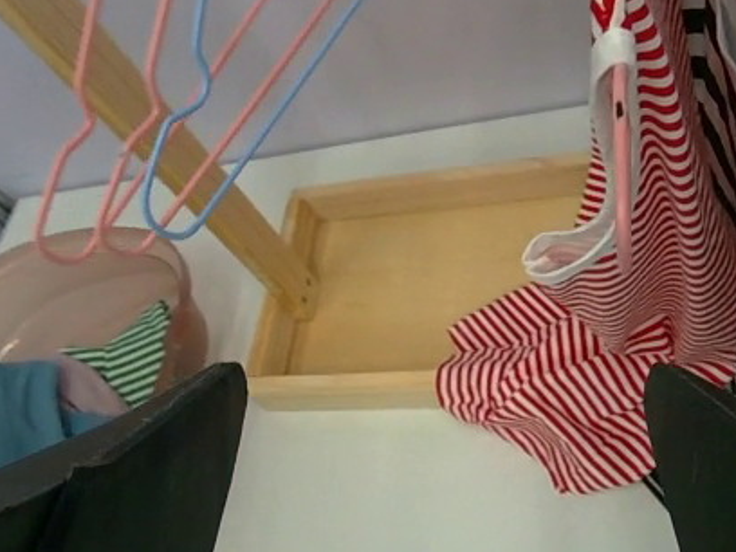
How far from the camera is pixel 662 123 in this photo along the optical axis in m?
0.269

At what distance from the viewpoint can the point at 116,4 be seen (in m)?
0.731

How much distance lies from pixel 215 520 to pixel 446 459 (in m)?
0.496

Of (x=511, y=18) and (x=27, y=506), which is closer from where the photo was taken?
(x=27, y=506)

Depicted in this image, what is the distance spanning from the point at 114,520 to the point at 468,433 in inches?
21.27

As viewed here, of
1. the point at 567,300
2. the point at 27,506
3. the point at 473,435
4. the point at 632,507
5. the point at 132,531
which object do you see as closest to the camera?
the point at 27,506

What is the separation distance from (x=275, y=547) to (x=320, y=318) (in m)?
0.226

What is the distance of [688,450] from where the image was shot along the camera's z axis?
118 mm

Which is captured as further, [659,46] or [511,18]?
[511,18]

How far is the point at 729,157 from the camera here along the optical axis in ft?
1.383

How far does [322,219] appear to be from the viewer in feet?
2.612

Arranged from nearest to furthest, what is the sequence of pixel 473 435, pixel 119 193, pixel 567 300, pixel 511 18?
pixel 567 300
pixel 473 435
pixel 511 18
pixel 119 193

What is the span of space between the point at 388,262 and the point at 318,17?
25.1 centimetres

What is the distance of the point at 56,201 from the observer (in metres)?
1.034

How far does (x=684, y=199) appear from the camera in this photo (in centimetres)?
30.5

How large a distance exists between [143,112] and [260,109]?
32.2 centimetres

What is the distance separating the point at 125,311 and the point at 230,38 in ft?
1.037

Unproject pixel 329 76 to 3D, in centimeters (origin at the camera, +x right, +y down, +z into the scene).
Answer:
(-4.0, -21.7, 78.2)

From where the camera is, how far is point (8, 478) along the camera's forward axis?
0.308 feet

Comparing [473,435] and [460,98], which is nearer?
[473,435]

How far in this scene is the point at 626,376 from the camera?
1.658 ft

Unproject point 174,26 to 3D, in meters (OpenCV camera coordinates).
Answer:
(-0.195, -0.254, 0.746)

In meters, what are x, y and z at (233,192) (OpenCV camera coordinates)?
(-0.114, -0.072, 0.626)
